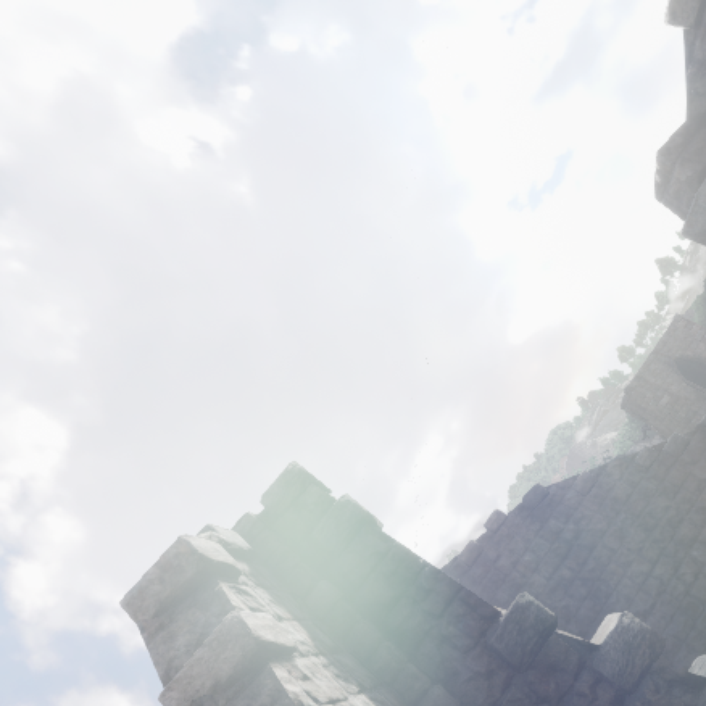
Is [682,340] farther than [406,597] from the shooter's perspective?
Yes

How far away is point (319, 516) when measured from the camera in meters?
6.52

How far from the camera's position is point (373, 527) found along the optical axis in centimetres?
622

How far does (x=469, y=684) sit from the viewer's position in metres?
5.07

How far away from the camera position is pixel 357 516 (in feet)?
20.6

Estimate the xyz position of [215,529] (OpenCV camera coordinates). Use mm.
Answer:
(-1429, 1893, 5538)

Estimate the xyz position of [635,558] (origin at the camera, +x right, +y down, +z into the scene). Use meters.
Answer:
(7.59, 5.52, 12.65)

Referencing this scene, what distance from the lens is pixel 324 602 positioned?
5679 mm

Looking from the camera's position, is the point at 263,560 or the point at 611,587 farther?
the point at 611,587

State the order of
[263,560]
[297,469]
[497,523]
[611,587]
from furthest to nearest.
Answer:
[497,523] > [611,587] > [297,469] > [263,560]

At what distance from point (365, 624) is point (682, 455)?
12291 mm

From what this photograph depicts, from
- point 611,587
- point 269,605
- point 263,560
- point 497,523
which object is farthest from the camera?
point 497,523

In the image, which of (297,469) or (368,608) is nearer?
(368,608)

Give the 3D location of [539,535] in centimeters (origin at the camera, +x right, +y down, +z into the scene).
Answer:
(529, 520, 1373)

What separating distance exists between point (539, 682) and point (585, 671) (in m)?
0.49

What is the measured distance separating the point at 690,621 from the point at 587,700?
988 centimetres

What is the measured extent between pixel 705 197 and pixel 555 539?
10002 millimetres

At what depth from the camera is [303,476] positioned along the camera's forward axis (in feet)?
22.4

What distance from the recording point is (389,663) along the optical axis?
17.0ft

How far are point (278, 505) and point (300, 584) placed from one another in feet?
3.83

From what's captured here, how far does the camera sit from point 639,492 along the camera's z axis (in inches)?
528

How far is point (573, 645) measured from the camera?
491 centimetres

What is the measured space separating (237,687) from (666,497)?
13.6 m
